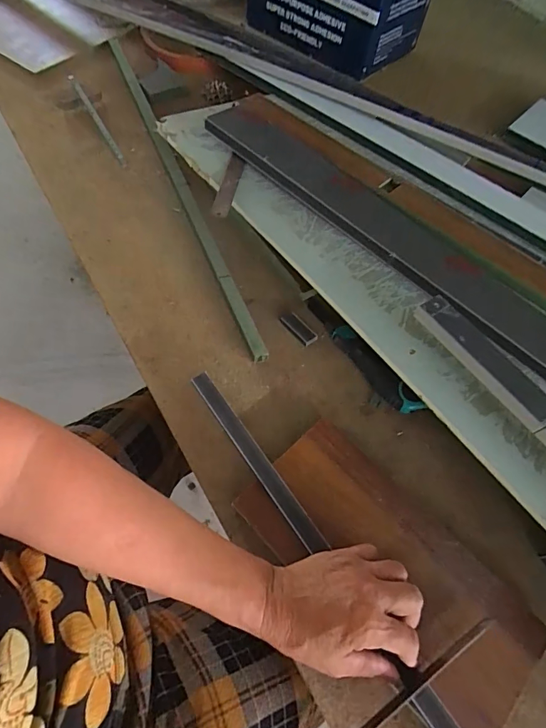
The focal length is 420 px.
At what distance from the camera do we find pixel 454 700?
1.066 feet

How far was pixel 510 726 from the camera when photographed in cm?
33.5

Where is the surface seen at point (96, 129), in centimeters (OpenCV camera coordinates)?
(-26.5, -35.3, 62.6)

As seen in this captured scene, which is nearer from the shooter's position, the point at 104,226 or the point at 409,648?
the point at 409,648

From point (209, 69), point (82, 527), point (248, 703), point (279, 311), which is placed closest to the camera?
point (82, 527)

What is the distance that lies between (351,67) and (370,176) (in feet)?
1.126

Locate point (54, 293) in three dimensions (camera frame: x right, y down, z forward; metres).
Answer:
(-0.619, -0.200, 1.180)

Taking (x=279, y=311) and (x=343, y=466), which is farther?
(x=279, y=311)

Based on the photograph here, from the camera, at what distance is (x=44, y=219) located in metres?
1.222

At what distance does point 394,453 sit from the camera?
17.11 inches

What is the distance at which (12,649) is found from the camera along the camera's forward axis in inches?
9.41

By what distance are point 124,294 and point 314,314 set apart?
234mm

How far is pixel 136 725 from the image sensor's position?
1.010 feet

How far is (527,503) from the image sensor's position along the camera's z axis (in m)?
0.368

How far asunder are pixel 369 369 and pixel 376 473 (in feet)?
0.378

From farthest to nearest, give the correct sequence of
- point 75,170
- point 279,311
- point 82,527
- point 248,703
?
point 75,170 > point 279,311 > point 248,703 > point 82,527

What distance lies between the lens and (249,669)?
36.0 centimetres

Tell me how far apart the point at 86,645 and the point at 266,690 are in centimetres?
16.9

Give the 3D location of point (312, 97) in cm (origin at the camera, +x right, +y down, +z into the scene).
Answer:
(6.0, -40.5, 63.3)

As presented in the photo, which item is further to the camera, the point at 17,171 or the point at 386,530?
the point at 17,171

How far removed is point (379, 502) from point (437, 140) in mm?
495

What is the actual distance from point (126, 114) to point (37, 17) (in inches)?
12.25

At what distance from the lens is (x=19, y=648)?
0.244 meters
